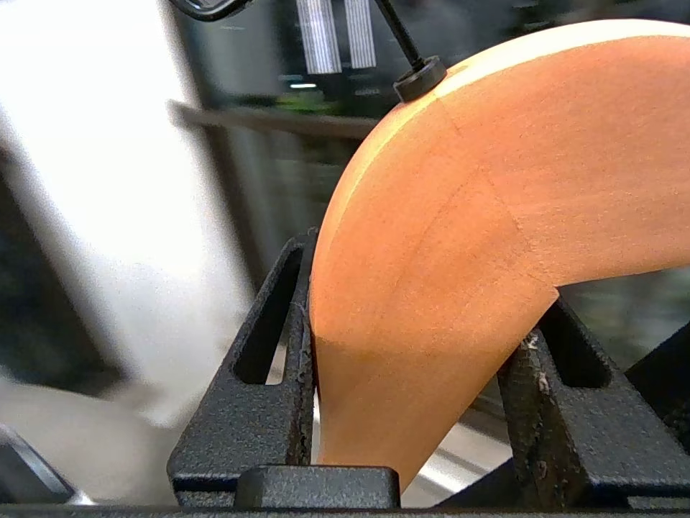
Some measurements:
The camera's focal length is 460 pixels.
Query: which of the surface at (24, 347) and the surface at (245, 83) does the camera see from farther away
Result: The surface at (24, 347)
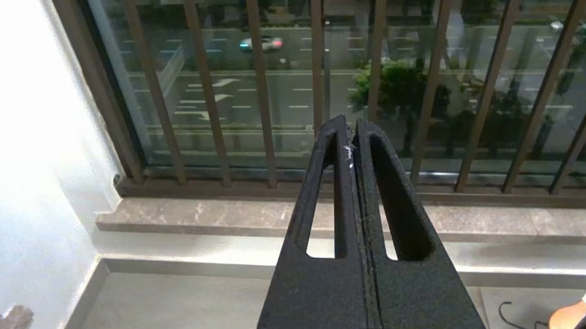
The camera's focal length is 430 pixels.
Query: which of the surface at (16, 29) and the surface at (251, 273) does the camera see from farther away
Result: The surface at (251, 273)
